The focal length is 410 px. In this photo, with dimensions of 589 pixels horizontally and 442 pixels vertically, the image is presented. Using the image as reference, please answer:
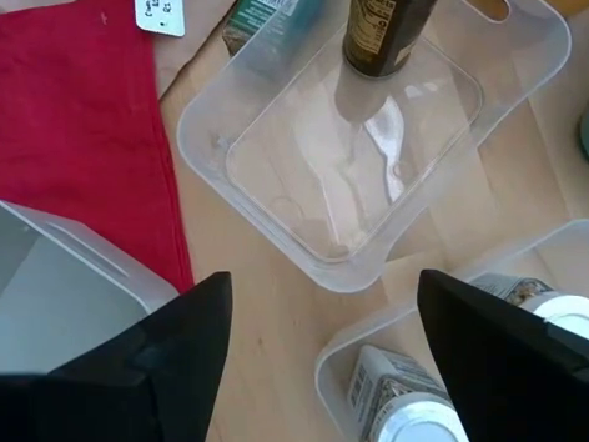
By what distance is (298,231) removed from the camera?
29.3 cm

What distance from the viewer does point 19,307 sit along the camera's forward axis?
11.29 inches

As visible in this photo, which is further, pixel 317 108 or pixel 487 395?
pixel 317 108

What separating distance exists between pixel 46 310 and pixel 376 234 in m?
0.24

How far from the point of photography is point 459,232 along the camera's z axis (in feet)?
0.95

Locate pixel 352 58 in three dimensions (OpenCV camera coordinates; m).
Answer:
(0.041, -0.115, 0.286)

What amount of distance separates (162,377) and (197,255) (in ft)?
0.79

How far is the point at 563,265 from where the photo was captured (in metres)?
0.29

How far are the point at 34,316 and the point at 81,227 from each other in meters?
0.08

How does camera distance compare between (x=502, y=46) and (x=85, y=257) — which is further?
(x=502, y=46)

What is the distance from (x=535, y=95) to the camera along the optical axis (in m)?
0.30

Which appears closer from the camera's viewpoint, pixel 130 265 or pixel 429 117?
pixel 130 265

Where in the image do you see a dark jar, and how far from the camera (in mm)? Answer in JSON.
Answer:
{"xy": [387, 28], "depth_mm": 231}

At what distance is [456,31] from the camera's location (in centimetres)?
30.2

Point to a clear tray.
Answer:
(362, 159)

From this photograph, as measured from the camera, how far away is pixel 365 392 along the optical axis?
22.5cm

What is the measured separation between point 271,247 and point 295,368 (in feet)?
0.28

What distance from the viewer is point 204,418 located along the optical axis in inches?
3.13

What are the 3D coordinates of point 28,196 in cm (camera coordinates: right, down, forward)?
(-19.7, -1.8, 29.3)
